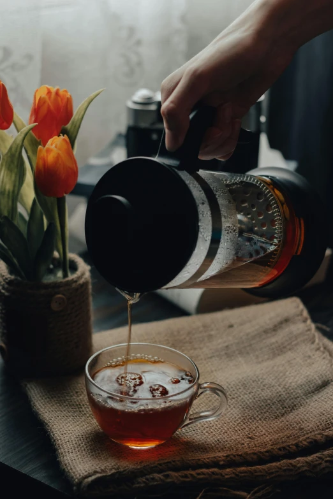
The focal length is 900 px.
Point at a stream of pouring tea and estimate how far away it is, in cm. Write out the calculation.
Pixel: (130, 302)
Edge pixels: (124, 394), (131, 293)
Apparent span = sqrt((131 - 124)**2 + (394 - 293)**2) = 101 px
Real span ~ 8.3 cm
Distance = focal length * real span / apparent span = 900 * 8.3 / 101 = 74.0 cm
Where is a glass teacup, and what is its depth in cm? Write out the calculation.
Pixel: (150, 408)
Edge pixels: (85, 385), (226, 403)
Apparent span = sqrt((226 - 85)**2 + (403 - 385)**2) = 142 px
Real span ~ 11.7 cm
Distance = focal length * real span / apparent span = 900 * 11.7 / 142 = 74.2 cm
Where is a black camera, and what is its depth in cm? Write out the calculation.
Pixel: (144, 123)
Edge pixels: (141, 155), (146, 88)
Apparent span = sqrt((146 - 141)**2 + (155 - 88)**2) = 67 px
Real span ~ 7.9 cm
Distance = focal length * real span / apparent span = 900 * 7.9 / 67 = 106.1 cm
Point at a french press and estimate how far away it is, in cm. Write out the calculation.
Pixel: (204, 223)
Edge pixels: (87, 213), (325, 234)
Apparent span = sqrt((325 - 87)**2 + (234 - 213)**2) = 239 px
Real span ~ 18.1 cm
Distance = focal length * real span / apparent span = 900 * 18.1 / 239 = 68.2 cm
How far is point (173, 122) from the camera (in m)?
0.696
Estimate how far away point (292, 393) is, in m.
0.828
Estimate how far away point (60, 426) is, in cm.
76.2
